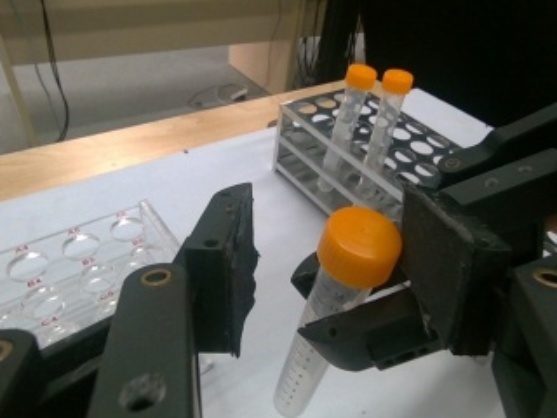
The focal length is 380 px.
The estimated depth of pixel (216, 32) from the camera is 60.6 in.
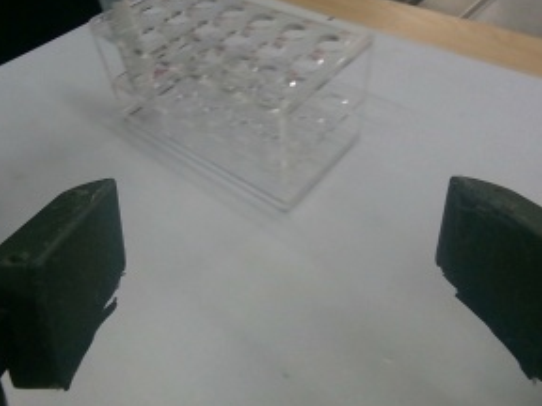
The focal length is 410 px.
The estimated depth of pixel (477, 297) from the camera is 3.5 in.
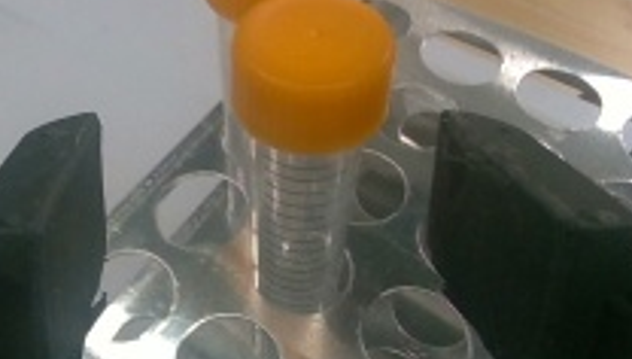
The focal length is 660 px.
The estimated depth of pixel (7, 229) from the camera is 2.7 in.
